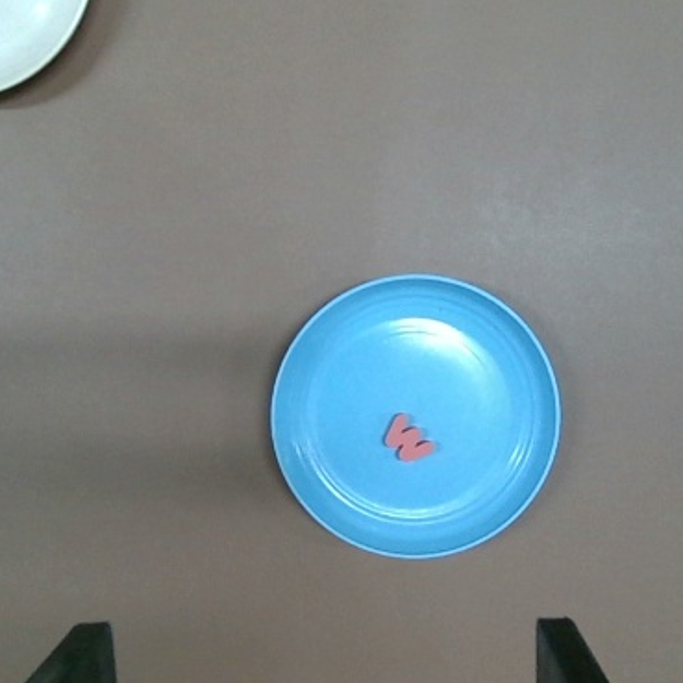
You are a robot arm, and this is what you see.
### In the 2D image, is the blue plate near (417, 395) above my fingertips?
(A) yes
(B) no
A

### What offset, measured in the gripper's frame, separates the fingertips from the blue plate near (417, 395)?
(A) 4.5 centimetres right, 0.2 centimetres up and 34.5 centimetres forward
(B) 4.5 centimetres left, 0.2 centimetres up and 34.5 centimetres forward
A

